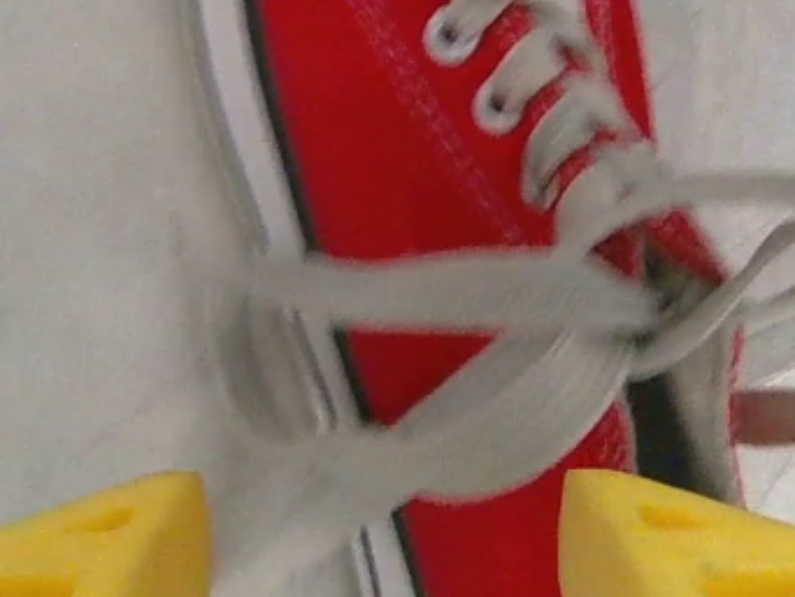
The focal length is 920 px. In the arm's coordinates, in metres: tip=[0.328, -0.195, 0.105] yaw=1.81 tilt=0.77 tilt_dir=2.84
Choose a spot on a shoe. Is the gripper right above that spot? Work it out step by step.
Shoe: pixel (370, 80)
Spot straight below the gripper: (172, 442)
Offset right in the image ≈ 0.025 m
Offset up in the image ≈ 0.063 m
Image right, in the arm's axes = (cos(yaw), sin(yaw)) = (cos(1.81), sin(1.81)) = (-0.237, 0.972)
Image up, in the arm's axes = (-sin(yaw), cos(yaw)) = (-0.972, -0.237)
Move = offset right × image right + offset up × image up = 0.025 × (-0.237, 0.972) + 0.063 × (-0.972, -0.237) = (-0.067, 0.009) m
Target = tip + move = (0.328, -0.195) + (-0.067, 0.009) = (0.261, -0.186) m
Distance to move = √((-0.067)² + 0.009²) = 0.068 m
Lined up (within 0.02 m)? 0.068 ≥ 0.02, so no
